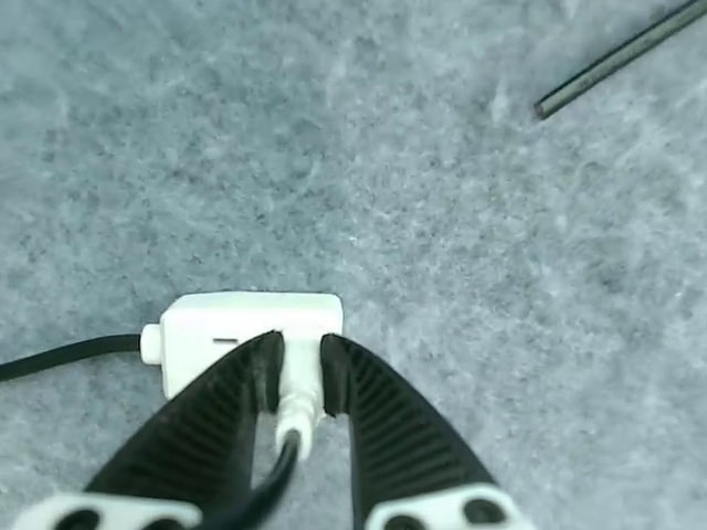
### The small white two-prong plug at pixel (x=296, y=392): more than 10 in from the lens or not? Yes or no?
no

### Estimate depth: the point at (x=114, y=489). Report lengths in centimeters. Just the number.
7.7

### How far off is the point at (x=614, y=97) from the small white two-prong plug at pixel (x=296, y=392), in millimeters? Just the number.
154

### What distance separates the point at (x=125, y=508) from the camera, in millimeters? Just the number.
71

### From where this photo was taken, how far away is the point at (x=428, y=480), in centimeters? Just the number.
8.4

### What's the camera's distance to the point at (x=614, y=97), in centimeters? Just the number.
18.1

